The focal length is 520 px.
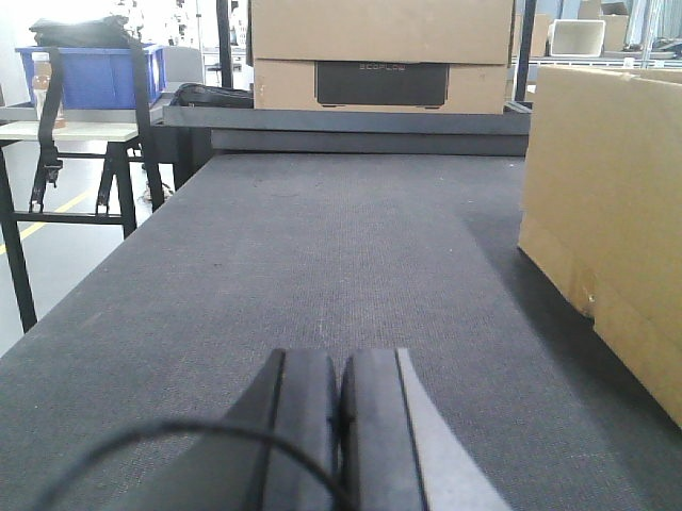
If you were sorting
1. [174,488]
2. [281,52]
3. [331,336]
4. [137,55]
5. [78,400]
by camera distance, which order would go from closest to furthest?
[174,488], [78,400], [331,336], [281,52], [137,55]

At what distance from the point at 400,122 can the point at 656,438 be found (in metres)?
0.76

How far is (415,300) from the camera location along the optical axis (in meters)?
0.48

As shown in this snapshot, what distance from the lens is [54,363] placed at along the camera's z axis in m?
0.40

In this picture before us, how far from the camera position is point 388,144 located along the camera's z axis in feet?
3.35

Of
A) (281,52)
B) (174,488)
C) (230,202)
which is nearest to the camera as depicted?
(174,488)

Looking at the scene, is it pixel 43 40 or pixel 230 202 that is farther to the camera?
pixel 43 40

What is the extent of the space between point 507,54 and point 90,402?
3.009ft

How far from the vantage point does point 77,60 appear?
1.41 meters

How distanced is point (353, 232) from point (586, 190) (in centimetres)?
28.5

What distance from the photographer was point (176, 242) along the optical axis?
618mm

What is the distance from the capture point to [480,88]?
3.276ft

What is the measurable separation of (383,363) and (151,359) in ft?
1.12

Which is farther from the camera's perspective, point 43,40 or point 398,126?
point 43,40

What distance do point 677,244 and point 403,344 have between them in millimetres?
197

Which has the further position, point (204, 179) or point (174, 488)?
point (204, 179)

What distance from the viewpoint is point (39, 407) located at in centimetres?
35.0

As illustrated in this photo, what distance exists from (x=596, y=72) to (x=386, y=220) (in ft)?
1.08

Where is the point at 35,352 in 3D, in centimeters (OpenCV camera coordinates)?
(-22.4, 9.3, 40.7)

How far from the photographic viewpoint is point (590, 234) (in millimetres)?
422

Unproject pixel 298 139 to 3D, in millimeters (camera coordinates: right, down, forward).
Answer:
(-55, -179, 1016)

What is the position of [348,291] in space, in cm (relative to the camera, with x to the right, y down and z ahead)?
(2.1, 5.7, 50.1)

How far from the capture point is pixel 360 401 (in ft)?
0.29
